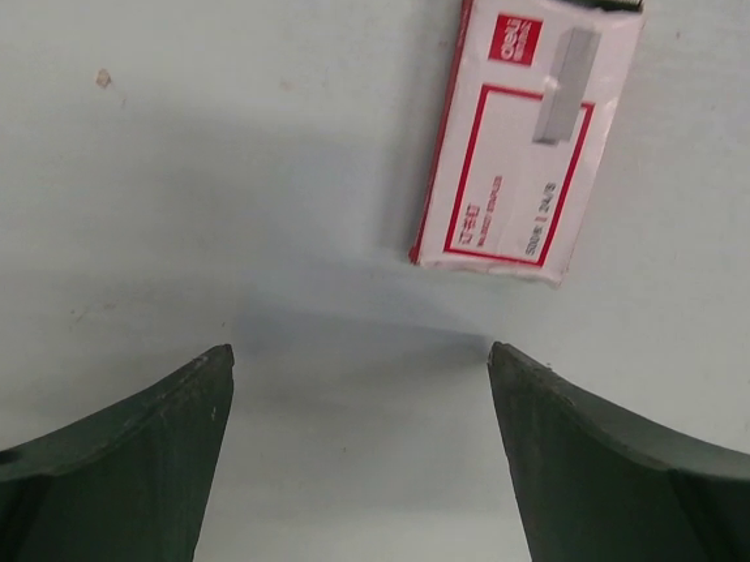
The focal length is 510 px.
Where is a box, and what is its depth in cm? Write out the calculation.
Location: (541, 60)
Edges: (443, 117), (603, 151)
Size in the image = √((603 - 443)² + (151 - 117)²) = 164 px
Physical size ≈ 3.9 cm
Distance = focal length × physical size / size in the image = 510 × 3.9 / 164 = 12.1 cm
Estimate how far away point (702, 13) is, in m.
0.118
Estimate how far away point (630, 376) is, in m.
0.158
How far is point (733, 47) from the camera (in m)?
0.121
